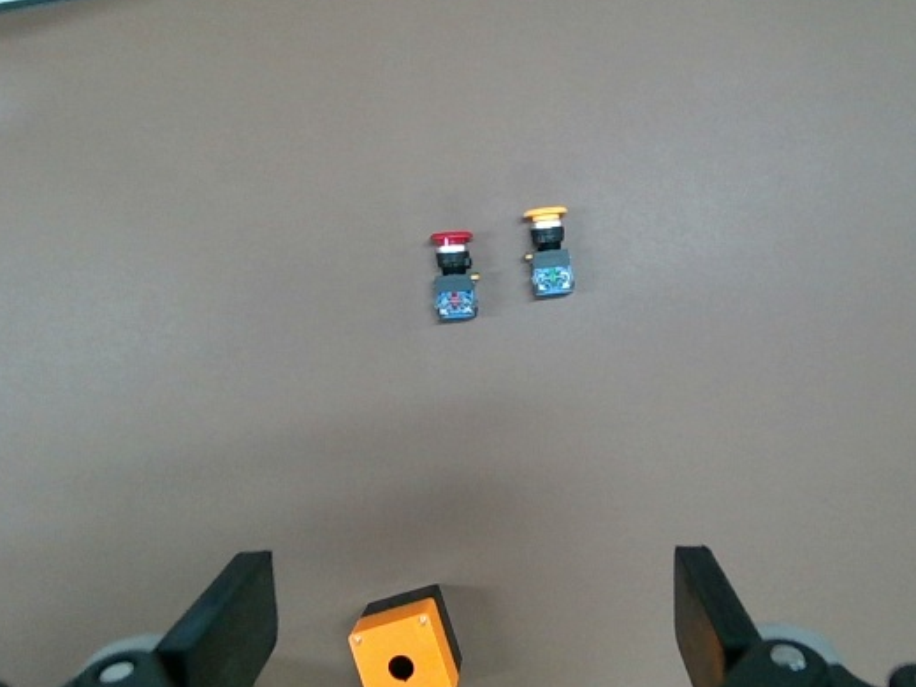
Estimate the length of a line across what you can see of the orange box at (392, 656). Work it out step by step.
Real size ≈ 8.2 cm
Edge pixels: (358, 667), (454, 639)
Size in pixels = √((454 − 358)² + (667 − 639)²) = 100 px
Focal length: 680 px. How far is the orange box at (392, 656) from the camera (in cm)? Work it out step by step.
Depth = focal length × real size ÷ size in pixels = 680 × 8.2 ÷ 100 = 55.8 cm
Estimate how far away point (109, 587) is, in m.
0.635
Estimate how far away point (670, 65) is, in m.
0.610
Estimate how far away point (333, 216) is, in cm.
62.3
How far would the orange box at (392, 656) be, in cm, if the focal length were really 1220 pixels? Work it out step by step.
Depth = focal length × real size ÷ size in pixels = 1220 × 8.2 ÷ 100 = 100.0 cm
